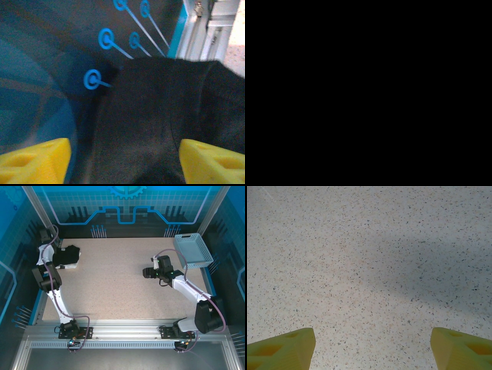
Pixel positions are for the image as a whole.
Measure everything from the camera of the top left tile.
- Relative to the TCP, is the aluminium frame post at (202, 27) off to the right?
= yes
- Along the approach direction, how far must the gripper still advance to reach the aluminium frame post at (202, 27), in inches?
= 7.5
